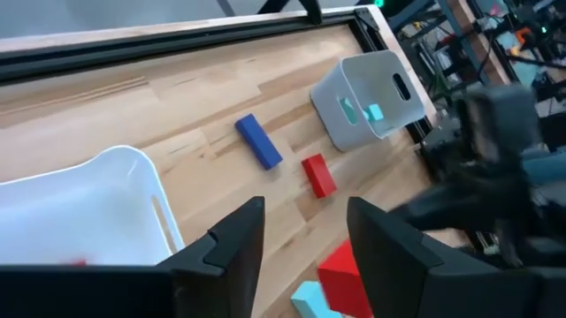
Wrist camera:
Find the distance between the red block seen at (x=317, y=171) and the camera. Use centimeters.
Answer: About 41.7 centimeters.
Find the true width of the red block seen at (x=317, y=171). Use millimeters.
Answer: About 32 millimeters.
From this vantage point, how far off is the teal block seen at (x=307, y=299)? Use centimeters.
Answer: About 32.9 centimeters.
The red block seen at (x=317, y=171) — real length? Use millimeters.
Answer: About 60 millimeters.
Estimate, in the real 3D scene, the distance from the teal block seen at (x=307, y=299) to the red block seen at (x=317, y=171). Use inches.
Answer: About 6.7 inches.
